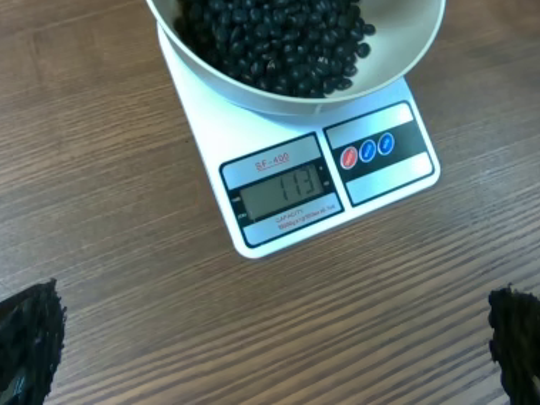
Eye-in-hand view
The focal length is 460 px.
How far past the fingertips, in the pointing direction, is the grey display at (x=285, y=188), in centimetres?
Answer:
18.2cm
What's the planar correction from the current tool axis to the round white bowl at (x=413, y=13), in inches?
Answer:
right: 2.9in / up: 0.9in
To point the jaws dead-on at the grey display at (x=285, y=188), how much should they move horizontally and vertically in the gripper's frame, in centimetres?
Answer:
left: 0.1cm / down: 7.9cm
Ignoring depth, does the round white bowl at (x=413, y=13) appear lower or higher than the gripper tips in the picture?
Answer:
higher
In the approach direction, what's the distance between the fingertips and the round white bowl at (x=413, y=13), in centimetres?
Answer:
21.1cm
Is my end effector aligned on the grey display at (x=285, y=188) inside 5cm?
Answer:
nope
